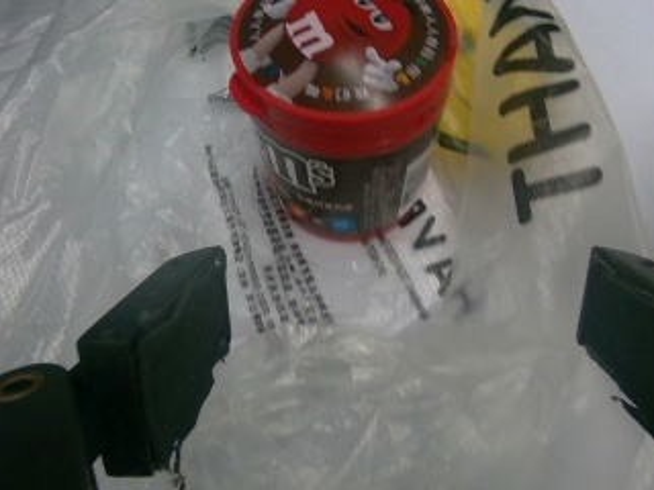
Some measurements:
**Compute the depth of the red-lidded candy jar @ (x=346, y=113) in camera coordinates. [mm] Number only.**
112

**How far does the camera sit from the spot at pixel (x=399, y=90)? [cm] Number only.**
11

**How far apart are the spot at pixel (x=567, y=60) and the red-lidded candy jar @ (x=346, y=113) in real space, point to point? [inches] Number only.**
3

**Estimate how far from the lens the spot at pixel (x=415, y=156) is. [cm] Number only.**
14

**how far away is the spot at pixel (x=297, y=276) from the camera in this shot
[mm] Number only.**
169

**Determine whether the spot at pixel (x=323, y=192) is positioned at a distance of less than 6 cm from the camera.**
no

